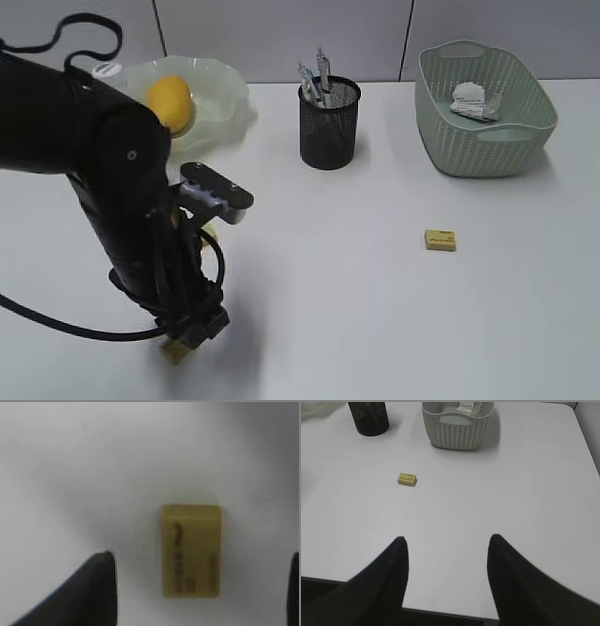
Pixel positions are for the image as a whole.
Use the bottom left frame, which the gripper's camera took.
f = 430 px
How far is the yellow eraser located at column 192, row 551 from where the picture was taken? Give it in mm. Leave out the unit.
150
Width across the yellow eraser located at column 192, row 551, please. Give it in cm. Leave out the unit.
2.1
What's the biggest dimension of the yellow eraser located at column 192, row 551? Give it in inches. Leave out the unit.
1.3
